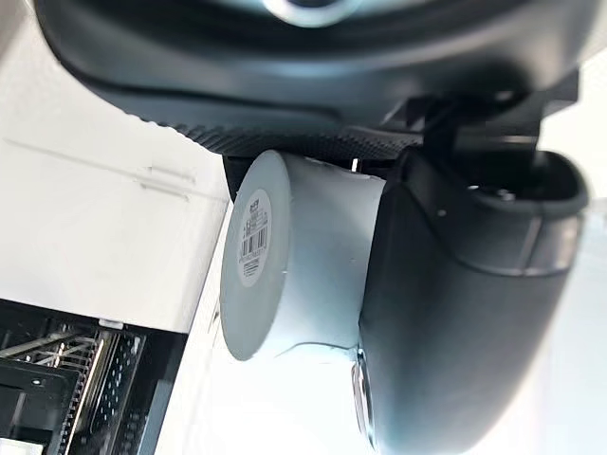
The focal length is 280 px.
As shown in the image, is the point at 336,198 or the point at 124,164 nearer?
the point at 336,198

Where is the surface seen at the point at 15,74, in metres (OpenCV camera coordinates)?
(-0.843, -0.469, 0.756)

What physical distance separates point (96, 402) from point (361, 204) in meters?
0.983

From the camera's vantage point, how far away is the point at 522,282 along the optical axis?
4.6 centimetres

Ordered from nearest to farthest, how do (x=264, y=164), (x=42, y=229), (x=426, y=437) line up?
(x=426, y=437) → (x=264, y=164) → (x=42, y=229)

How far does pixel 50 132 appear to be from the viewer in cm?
76.7

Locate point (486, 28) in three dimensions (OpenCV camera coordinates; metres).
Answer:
(0.022, -0.028, 0.037)

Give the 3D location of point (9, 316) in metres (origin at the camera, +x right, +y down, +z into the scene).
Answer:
(-0.790, 0.191, 0.707)

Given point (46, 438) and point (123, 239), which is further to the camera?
point (123, 239)

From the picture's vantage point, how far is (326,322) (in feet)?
0.227

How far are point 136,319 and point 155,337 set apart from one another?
0.071 metres

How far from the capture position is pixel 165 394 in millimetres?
764

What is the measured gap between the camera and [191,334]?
771 mm

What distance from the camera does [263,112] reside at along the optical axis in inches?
2.07

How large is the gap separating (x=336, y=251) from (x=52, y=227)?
0.984 meters

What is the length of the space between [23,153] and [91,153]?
0.167 m

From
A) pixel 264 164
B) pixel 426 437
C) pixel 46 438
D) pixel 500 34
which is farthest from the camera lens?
pixel 46 438

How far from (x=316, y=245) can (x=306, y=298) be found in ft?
0.043

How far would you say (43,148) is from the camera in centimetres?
75.9

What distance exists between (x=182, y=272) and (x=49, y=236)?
34.7 cm

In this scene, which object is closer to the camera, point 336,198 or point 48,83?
point 336,198

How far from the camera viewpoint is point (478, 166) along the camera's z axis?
1.89 inches

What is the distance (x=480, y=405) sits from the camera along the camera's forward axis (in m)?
0.057
